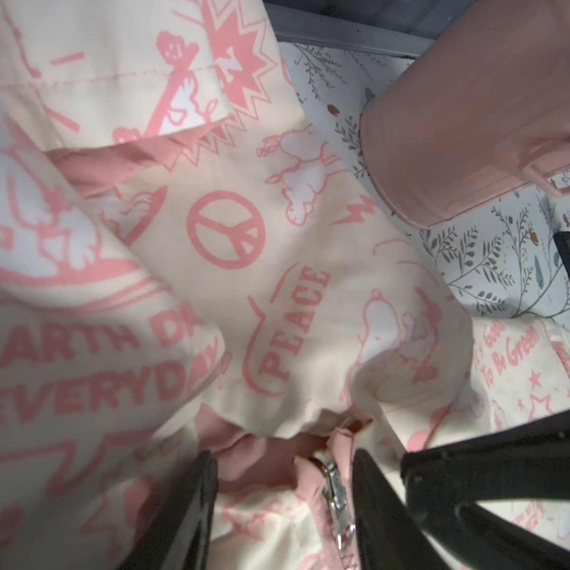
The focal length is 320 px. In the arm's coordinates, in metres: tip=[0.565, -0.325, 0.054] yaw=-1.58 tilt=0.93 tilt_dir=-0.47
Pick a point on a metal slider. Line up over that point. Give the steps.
Metal slider: pixel (336, 493)
Going straight down, the gripper lands at: (258, 458)
Gap right in the picture ≈ 0.027 m
Gap up in the picture ≈ -0.011 m
Picture right, in the arm's axes = (cos(yaw), sin(yaw)) = (cos(-1.58), sin(-1.58)) = (-0.009, -1.000)
Picture up, in the arm's axes = (-sin(yaw), cos(yaw)) = (1.000, -0.009)
Move = gap right · picture right + gap up · picture up = 0.027 · (-0.009, -1.000) + (-0.011) · (1.000, -0.009) = (-0.011, -0.027) m
Target = tip + move = (0.565, -0.325) + (-0.011, -0.027) = (0.554, -0.352) m
Length of the move = √((-0.011)² + (-0.027)²) = 0.029 m
Lined up already (within 0.02 m)? 0.029 ≥ 0.02, so no
